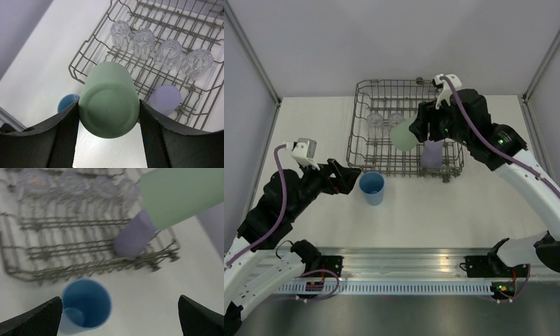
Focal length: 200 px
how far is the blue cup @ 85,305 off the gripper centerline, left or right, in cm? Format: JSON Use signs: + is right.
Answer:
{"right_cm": -7.0}
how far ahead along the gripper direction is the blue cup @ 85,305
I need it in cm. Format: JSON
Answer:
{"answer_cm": 13.2}
